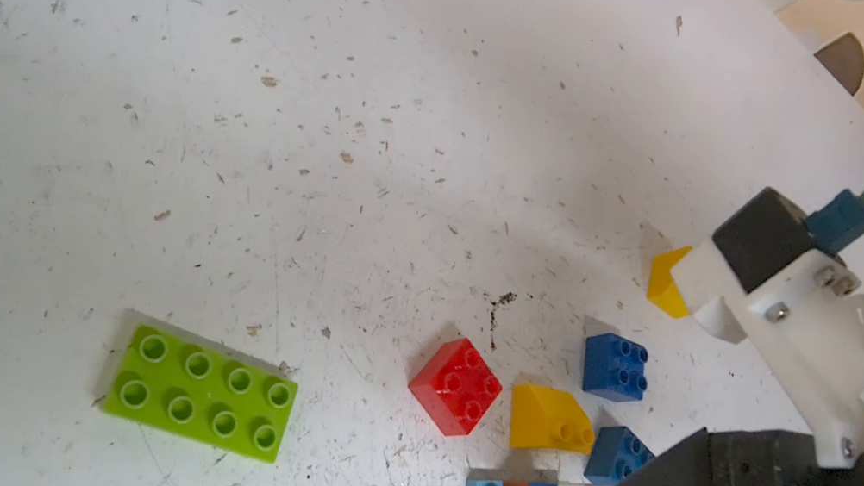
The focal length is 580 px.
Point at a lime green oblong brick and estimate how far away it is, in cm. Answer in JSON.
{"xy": [186, 390], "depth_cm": 21.2}
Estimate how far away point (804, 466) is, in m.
0.171
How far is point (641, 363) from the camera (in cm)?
33.8
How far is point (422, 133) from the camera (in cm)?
30.3
